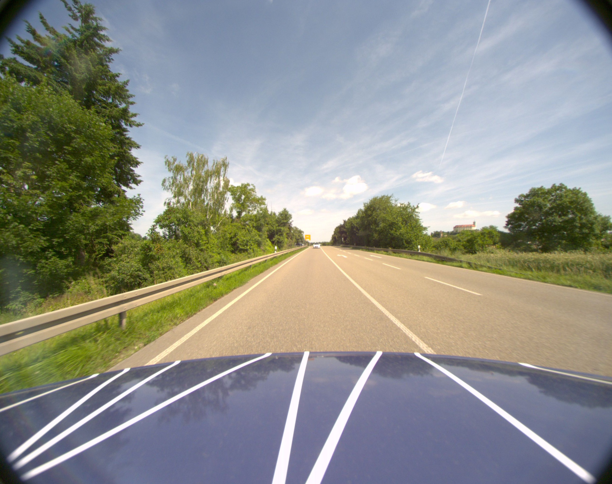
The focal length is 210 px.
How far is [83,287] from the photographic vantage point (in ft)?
36.9

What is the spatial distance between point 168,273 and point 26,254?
519cm

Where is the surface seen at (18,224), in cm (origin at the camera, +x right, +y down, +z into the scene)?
(-1168, -82, 870)

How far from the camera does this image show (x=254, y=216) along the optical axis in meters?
30.7

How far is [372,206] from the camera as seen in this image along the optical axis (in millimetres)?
45733

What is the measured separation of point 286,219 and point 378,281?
36800 millimetres

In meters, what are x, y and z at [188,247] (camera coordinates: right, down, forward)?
(-6.90, 0.20, 12.47)

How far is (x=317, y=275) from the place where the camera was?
34.9 feet

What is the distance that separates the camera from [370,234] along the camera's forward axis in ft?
156

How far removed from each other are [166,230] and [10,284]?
5978mm

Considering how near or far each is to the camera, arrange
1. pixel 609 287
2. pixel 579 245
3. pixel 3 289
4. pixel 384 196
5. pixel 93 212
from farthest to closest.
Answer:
pixel 384 196 → pixel 579 245 → pixel 93 212 → pixel 3 289 → pixel 609 287

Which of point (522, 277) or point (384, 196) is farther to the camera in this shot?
point (384, 196)

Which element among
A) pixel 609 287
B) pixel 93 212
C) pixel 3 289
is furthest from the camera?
pixel 93 212

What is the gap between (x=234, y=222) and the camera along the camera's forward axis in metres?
30.4

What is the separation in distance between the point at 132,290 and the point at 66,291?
426cm

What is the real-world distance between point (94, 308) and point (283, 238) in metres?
33.2

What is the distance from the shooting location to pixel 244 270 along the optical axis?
34.0 ft

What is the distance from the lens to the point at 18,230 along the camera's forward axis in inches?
339

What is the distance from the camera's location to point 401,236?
30684mm

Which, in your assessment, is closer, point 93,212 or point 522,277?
point 522,277

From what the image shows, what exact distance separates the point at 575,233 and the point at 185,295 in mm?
49003

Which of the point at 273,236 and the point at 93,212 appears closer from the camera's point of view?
the point at 93,212

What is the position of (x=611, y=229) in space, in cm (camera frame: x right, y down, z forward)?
(3720, -180, 2626)
